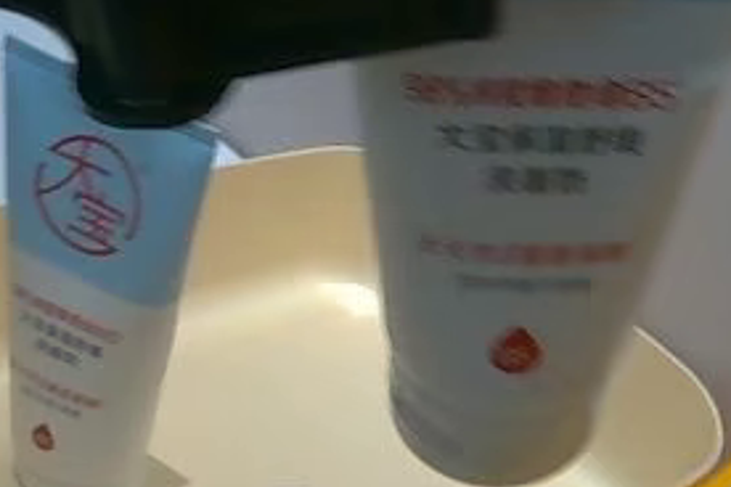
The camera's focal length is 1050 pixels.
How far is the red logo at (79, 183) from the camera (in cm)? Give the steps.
Actual span: about 3.7 cm
Opposite edges: (48, 153), (133, 237)
Span in pixels = sqrt((133 - 48)^2 + (237 - 153)^2) = 120 px
Distance from the camera = focal length * actual span / span in pixels = 1050 * 3.7 / 120 = 32.4 cm
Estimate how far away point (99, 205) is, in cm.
32.1
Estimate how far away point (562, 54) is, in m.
0.158
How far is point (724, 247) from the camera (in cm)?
42.6
